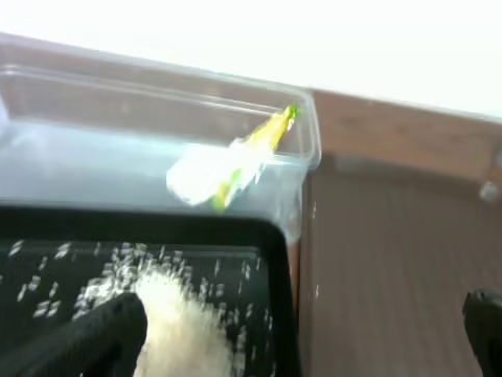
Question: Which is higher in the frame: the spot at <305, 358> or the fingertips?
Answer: The fingertips.

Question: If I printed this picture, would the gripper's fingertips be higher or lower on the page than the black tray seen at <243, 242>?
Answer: Lower.

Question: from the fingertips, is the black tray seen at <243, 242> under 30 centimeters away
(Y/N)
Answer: Y.

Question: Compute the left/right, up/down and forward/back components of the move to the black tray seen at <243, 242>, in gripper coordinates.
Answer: Left by 5.5 centimeters, then down by 11.1 centimeters, then forward by 19.0 centimeters.

